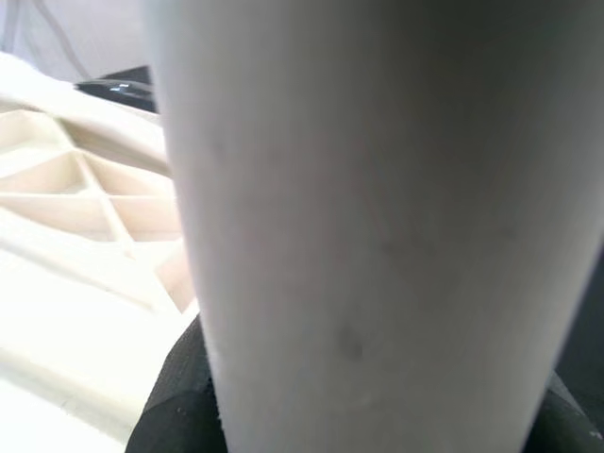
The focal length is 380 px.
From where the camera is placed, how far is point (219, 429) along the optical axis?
0.06 m

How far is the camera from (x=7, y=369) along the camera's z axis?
4.12 inches

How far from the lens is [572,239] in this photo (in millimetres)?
48

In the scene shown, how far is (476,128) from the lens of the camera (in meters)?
0.04

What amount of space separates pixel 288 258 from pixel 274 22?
27 millimetres

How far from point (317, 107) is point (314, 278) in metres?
0.02

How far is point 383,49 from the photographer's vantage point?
3.8 centimetres

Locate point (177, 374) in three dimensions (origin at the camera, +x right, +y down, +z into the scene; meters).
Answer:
(-0.020, 0.025, 0.062)

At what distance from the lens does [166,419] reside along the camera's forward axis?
0.06 meters

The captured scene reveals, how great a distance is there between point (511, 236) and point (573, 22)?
0.88 inches

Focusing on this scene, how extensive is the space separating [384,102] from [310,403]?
0.04 m

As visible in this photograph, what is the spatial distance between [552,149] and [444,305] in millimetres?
21

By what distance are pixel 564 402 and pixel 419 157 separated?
5.1cm

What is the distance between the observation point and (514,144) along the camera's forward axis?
0.04m

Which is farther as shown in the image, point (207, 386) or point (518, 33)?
point (207, 386)

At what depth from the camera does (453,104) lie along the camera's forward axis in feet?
0.13

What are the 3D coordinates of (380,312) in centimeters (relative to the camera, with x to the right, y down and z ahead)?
(1.0, 1.1, 4.8)

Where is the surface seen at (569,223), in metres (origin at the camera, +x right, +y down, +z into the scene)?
(0.032, 0.000, 0.046)

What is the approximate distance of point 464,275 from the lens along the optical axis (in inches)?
1.80
